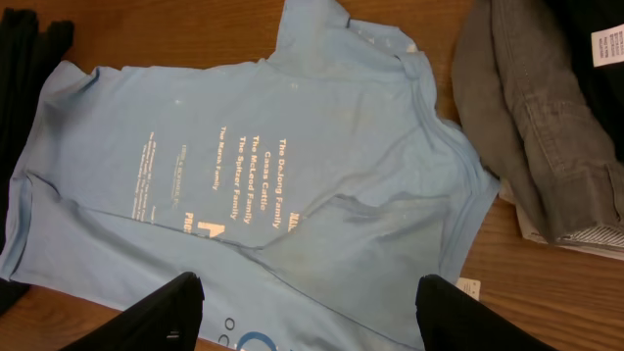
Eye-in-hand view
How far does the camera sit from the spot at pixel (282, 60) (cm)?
42.7
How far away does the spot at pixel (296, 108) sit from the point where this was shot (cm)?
41.2
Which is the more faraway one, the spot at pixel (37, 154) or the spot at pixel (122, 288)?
spot at pixel (37, 154)
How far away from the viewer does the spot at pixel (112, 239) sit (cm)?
46.9
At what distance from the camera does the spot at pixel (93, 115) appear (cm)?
51.3
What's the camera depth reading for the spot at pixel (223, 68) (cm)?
45.2
